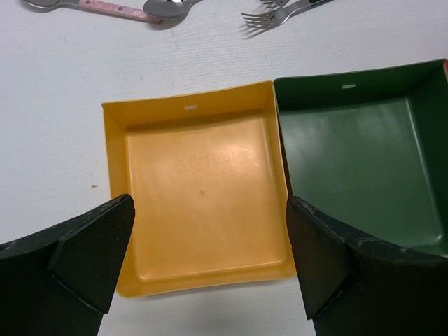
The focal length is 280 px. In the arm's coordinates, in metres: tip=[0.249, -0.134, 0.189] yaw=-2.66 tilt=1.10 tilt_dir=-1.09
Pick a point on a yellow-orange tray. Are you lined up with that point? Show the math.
Yellow-orange tray: at (197, 157)
Going straight down, the gripper lands at: (214, 218)
Offset right in the image ≈ -0.021 m
Offset up in the image ≈ 0.073 m
Image right, in the arm's axes = (cos(yaw), sin(yaw)) = (cos(-2.66), sin(-2.66)) = (-0.886, -0.463)
Image up, in the arm's axes = (-sin(yaw), cos(yaw)) = (0.463, -0.886)
Move = offset right × image right + offset up × image up = -0.021 × (-0.886, -0.463) + 0.073 × (0.463, -0.886) = (0.052, -0.055) m
Target = tip + move = (0.249, -0.134) + (0.052, -0.055) = (0.301, -0.189) m
Distance to move = √(0.052² + (-0.055)²) = 0.076 m
Lined up (within 0.02 m)? 0.076 ≥ 0.02, so no
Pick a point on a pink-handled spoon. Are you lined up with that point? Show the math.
Pink-handled spoon: at (143, 17)
Going straight down, the gripper lands at: (214, 218)
Offset right in the image ≈ -0.099 m
Offset up in the image ≈ 0.267 m
Image right, in the arm's axes = (cos(yaw), sin(yaw)) = (cos(-2.66), sin(-2.66)) = (-0.886, -0.463)
Image up, in the arm's axes = (-sin(yaw), cos(yaw)) = (0.463, -0.886)
Move = offset right × image right + offset up × image up = -0.099 × (-0.886, -0.463) + 0.267 × (0.463, -0.886) = (0.211, -0.191) m
Target = tip + move = (0.249, -0.134) + (0.211, -0.191) = (0.460, -0.325) m
Distance to move = √(0.211² + (-0.191)²) = 0.285 m
Lined up (within 0.02 m)? 0.285 ≥ 0.02, so no
